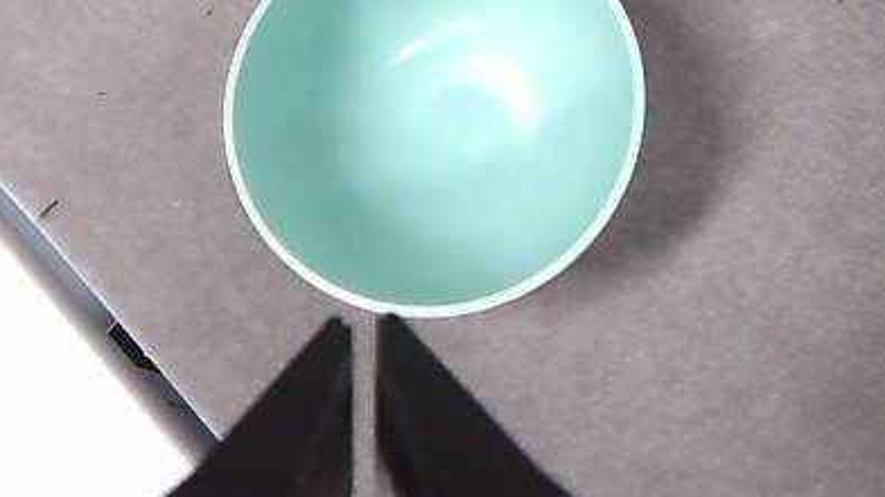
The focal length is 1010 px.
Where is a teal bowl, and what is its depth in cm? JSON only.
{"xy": [434, 86], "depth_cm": 33.3}
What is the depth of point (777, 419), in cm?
29.0
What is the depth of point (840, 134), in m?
0.306
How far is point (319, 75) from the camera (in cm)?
31.9
